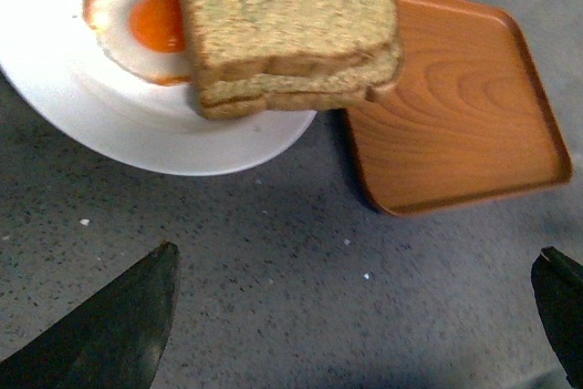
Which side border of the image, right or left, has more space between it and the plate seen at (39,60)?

right

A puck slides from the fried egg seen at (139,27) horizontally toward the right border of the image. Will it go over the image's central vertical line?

yes

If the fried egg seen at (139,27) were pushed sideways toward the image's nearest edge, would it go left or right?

left

